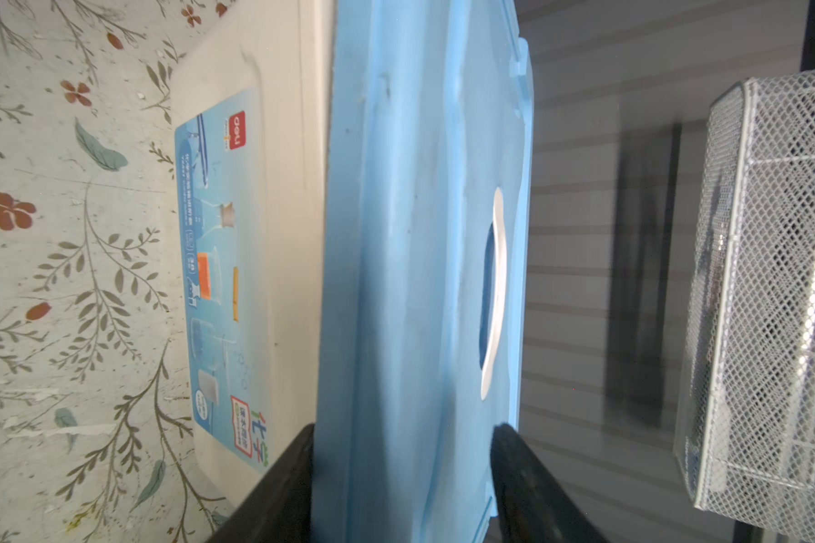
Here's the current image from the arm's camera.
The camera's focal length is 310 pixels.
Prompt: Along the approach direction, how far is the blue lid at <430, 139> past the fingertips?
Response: 3.5 cm

